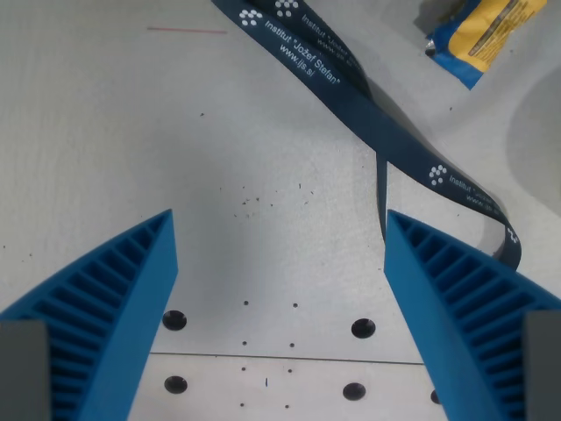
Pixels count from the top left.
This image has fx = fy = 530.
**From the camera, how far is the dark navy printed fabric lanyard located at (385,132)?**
32.5 cm

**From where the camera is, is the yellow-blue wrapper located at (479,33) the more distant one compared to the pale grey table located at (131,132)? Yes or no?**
no

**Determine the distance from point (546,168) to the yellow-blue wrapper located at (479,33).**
11.4 cm

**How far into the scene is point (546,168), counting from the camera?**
35.2 cm

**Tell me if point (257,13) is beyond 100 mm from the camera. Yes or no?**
yes

